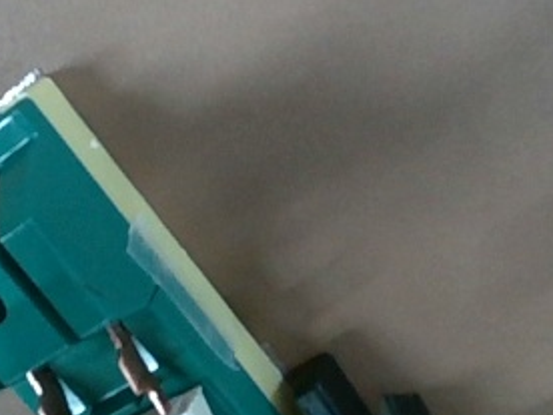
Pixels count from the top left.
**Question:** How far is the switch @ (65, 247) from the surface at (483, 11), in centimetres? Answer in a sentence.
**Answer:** The distance from the switch @ (65, 247) to the surface at (483, 11) is 10.4 centimetres.

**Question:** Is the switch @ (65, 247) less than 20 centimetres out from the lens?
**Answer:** yep

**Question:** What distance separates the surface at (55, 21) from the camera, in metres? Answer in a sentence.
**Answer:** The surface at (55, 21) lies at roughly 0.177 metres from the camera.

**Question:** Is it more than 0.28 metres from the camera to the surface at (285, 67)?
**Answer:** nope

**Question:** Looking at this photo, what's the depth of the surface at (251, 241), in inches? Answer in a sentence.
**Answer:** From where the picture was taken, the surface at (251, 241) is about 7.8 inches away.

